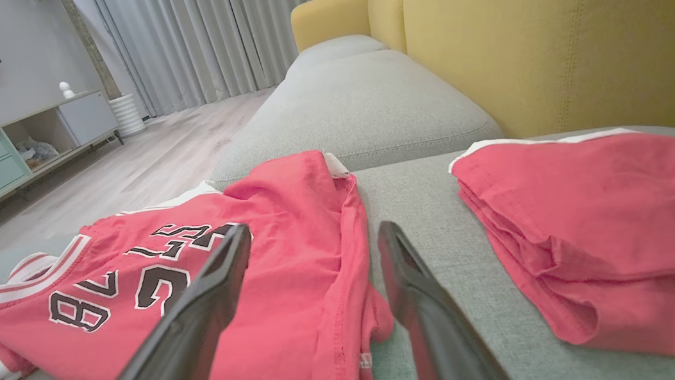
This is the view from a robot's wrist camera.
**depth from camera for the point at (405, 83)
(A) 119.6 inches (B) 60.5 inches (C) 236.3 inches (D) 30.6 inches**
D

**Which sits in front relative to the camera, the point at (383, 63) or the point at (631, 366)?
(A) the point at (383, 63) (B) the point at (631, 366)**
B

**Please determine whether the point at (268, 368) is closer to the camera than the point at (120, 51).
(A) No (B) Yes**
B

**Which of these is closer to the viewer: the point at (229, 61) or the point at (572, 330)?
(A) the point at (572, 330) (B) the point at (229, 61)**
A

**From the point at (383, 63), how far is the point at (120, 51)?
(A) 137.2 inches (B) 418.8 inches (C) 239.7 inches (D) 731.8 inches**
A

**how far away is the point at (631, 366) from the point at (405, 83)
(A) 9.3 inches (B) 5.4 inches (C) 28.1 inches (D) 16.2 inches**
C

